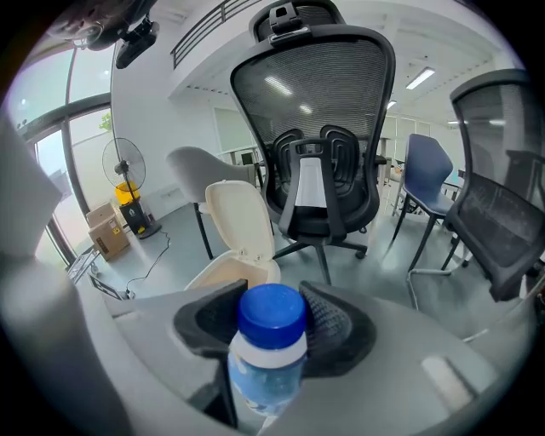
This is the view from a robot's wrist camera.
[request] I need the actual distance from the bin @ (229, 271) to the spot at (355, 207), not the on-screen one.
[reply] Roughly 490 millimetres in a straight line.
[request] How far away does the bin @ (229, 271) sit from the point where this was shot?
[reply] The depth is 406 millimetres.
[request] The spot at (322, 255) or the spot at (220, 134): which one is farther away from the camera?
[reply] It would be the spot at (220, 134).
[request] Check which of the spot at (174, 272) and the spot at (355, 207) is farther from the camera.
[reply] The farther one is the spot at (174, 272).
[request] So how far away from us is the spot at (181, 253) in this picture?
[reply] I'd say 1065 millimetres.
